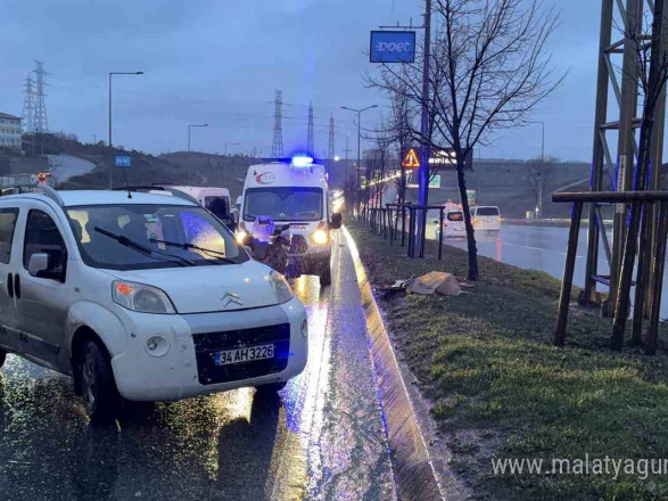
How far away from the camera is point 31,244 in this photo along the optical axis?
6.01m

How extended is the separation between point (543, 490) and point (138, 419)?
10.6 feet

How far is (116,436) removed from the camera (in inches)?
200

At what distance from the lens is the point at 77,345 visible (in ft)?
17.6

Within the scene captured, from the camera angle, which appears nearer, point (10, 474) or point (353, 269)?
point (10, 474)

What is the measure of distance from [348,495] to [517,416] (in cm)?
141

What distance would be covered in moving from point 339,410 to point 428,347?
177cm

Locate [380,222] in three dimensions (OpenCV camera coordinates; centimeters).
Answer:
(263, -159, 3912)

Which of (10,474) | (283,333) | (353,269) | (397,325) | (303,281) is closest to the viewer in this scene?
(10,474)

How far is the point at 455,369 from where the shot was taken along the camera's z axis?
6.29m

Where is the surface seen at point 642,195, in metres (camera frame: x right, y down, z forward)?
(2.99, -0.54, 6.83)

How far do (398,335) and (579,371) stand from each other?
9.42 ft

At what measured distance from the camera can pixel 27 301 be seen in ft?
19.4

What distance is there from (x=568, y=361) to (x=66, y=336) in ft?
14.6

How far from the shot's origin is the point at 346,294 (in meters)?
13.8

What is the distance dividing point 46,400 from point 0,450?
124 cm

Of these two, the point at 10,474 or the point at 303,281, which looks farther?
the point at 303,281

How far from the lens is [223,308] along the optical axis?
202 inches

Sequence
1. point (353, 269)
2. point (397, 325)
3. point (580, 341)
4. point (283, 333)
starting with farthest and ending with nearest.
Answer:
point (353, 269)
point (397, 325)
point (580, 341)
point (283, 333)

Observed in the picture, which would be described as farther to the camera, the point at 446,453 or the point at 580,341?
the point at 580,341

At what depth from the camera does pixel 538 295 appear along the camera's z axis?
12960 millimetres

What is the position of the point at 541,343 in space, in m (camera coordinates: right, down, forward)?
(2.18, 0.98, 7.37)

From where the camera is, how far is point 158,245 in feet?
19.1
